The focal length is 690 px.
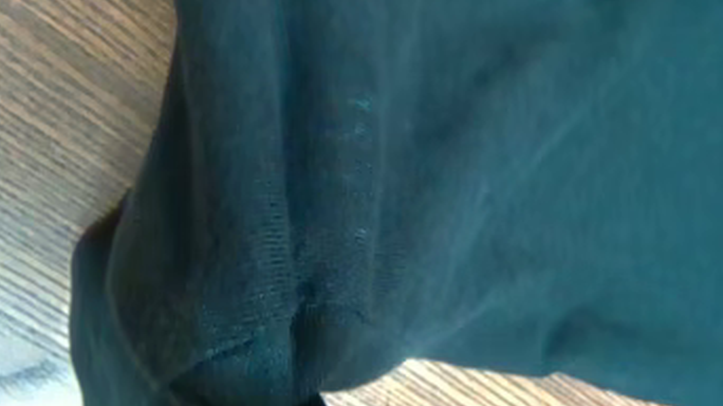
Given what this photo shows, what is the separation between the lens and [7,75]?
0.20 m

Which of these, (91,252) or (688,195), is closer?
(91,252)

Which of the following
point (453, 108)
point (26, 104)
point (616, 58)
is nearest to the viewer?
point (26, 104)

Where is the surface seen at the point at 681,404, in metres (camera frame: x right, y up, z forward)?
(0.133, -0.084, 0.311)

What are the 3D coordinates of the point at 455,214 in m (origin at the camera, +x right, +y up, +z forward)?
(0.031, -0.004, 0.244)

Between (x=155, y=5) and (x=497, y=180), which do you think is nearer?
(x=155, y=5)

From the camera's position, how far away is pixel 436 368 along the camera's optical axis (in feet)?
0.89

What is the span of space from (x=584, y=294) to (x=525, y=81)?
0.295 feet

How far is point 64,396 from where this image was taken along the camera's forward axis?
21.9 cm

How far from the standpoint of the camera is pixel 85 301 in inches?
8.11

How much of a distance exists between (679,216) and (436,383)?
4.47 inches

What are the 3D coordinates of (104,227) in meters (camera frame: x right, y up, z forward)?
(-0.081, -0.008, 0.209)

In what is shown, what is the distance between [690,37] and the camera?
26.3 centimetres

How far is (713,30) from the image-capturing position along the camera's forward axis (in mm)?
265

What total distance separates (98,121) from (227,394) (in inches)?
5.82

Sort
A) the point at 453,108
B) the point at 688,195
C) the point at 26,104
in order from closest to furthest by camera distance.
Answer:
1. the point at 26,104
2. the point at 453,108
3. the point at 688,195

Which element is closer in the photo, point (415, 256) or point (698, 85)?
point (415, 256)

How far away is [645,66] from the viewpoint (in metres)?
0.26

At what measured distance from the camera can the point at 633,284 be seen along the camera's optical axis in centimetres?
28.4

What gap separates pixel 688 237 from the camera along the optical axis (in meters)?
0.28

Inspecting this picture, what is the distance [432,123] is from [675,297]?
132 mm

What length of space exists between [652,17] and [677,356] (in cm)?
13.8

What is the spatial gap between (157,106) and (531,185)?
13.4 centimetres
